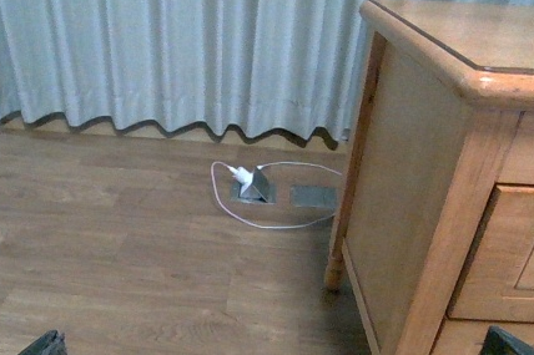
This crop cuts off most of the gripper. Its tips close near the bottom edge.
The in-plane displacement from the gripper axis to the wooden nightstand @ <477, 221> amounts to 219 mm to the right and 129 mm down.
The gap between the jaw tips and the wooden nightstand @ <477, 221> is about 405 mm.
